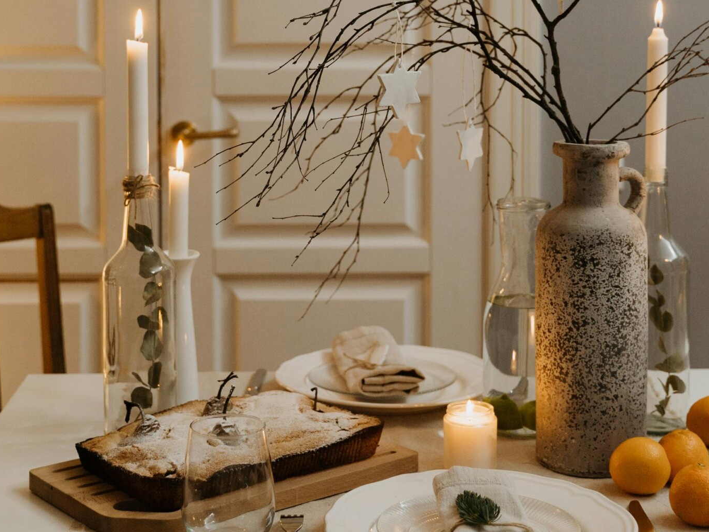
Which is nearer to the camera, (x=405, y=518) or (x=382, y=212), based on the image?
(x=405, y=518)

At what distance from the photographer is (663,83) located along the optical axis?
1.02 m

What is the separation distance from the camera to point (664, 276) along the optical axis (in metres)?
1.04

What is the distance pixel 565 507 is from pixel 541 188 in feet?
5.07

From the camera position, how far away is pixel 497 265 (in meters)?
2.21

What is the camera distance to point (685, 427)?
1052 mm

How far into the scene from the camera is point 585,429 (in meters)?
0.93

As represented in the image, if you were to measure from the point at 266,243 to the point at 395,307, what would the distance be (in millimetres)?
364

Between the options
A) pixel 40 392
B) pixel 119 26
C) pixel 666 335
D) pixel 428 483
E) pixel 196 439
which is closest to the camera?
pixel 196 439

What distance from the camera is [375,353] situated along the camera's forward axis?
1.21 m

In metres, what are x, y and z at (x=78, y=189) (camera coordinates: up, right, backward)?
(0.19, -0.68, -2.22)

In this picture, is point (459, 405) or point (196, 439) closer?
point (196, 439)

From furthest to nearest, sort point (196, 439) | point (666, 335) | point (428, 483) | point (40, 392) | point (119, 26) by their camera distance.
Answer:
point (119, 26) > point (40, 392) > point (666, 335) > point (428, 483) > point (196, 439)

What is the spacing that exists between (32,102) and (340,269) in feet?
2.84

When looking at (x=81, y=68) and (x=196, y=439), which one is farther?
(x=81, y=68)

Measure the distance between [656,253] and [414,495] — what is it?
1.38ft

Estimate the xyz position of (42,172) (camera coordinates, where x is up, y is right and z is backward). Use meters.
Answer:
(0.23, -0.77, -2.22)

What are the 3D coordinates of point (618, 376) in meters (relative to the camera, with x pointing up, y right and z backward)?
(-0.11, 0.27, -0.92)

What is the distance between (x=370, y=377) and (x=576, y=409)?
1.05 ft

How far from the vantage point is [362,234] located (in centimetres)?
227

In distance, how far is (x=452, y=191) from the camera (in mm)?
2239

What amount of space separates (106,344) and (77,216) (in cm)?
128

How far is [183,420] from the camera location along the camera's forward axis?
3.14 feet
